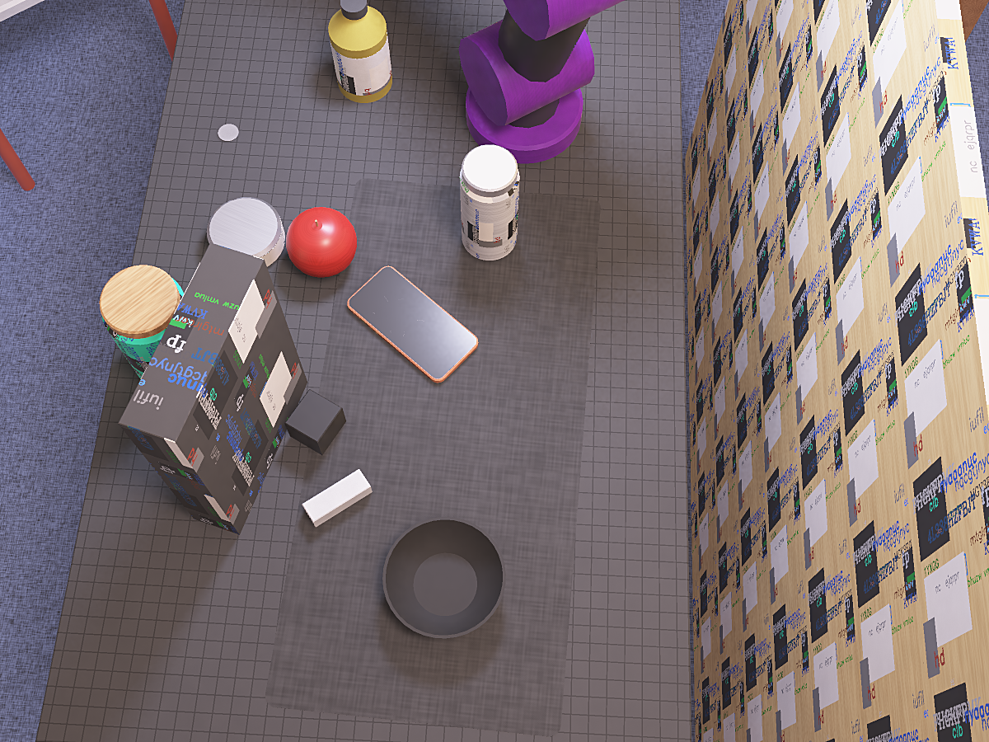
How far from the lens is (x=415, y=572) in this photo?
1200mm

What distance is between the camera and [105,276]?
2291mm

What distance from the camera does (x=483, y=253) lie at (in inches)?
52.44

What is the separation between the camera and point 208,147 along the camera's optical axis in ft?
4.64

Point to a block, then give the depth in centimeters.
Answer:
(337, 498), 121.4 centimeters

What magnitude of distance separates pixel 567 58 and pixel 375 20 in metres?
0.24

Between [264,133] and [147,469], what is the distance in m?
0.44

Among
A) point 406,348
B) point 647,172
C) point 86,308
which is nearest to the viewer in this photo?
point 406,348

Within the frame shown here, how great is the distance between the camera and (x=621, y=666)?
116.7cm

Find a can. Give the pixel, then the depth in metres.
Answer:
[248, 228], 1.327 metres

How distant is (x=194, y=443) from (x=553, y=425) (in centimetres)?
41.7

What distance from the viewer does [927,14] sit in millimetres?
988

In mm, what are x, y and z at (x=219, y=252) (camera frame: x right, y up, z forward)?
(-244, 105, 1037)

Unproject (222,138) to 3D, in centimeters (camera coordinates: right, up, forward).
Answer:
(-33.0, 28.1, 141.6)

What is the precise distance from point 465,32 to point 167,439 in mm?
749

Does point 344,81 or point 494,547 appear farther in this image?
point 344,81

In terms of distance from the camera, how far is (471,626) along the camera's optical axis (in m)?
1.15

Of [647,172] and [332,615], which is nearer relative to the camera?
[332,615]

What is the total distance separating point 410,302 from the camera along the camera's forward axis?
51.98 inches
